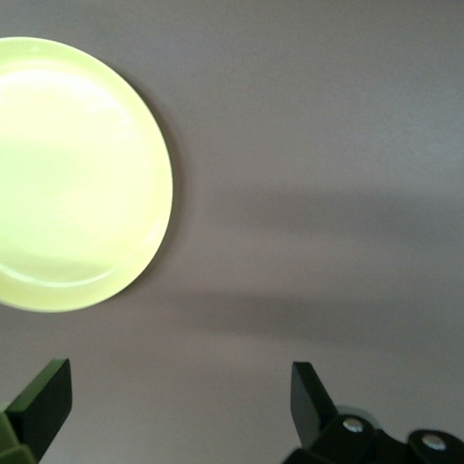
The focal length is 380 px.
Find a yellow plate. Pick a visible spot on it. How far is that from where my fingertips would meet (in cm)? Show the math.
Where the fingertips would meet: at (185, 369), depth ≈ 16.4 cm
Yellow plate: at (37, 168), depth ≈ 26.2 cm
Ahead = object depth - fingertip depth = 26.2 - 16.4 = 9.8 cm
Right of the fingertips ≈ -11.1 cm
Down from the fingertips ≈ -10.5 cm
Straight-line distance = √(ahead² + right² + down²) = √(9.8² + (-11.1)² + (-10.5)²) = 18.2 cm
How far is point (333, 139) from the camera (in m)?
0.258
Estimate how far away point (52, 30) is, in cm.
24.4
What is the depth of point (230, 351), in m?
0.301
